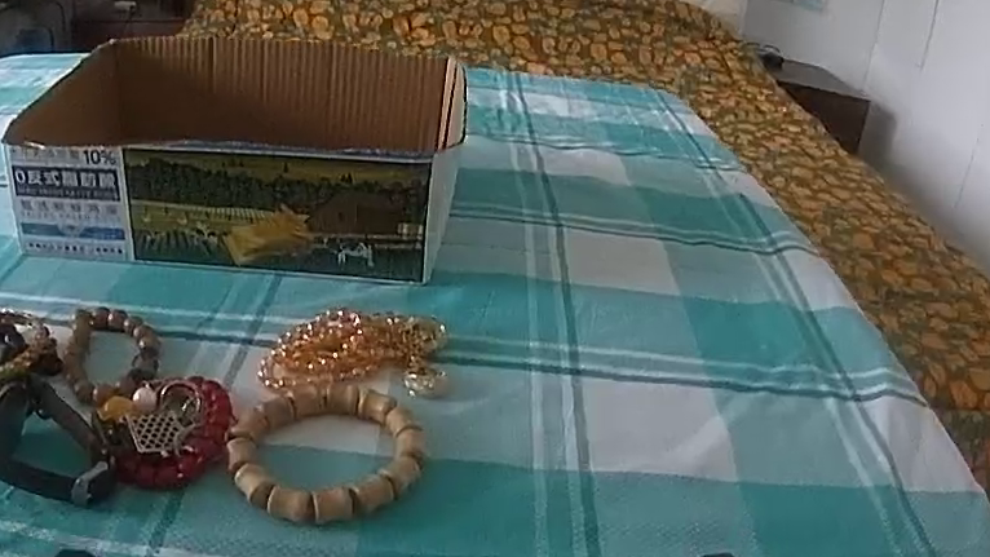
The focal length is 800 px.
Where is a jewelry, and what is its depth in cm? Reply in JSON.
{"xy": [374, 493], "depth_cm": 32.7}
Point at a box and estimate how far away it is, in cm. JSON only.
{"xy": [180, 149], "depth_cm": 44.4}
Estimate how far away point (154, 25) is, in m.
2.462
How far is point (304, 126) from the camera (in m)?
0.635
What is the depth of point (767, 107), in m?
1.901
